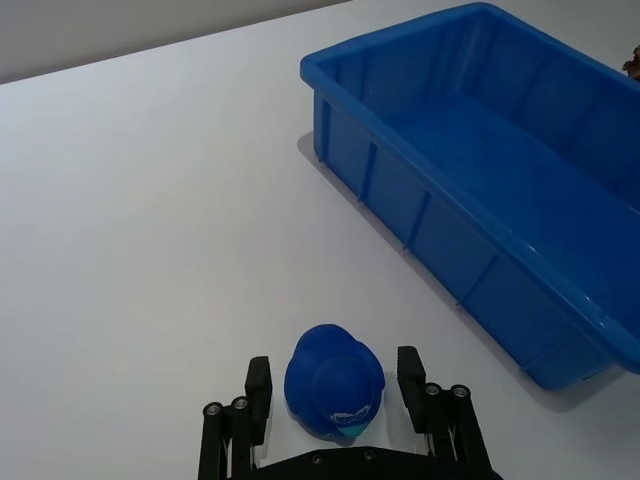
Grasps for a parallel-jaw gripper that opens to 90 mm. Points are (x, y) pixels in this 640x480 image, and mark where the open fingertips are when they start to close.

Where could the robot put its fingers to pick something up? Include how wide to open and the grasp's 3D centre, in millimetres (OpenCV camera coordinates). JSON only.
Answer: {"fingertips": [[270, 349], [399, 418]], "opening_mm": 69, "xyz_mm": [5, 71, 188]}

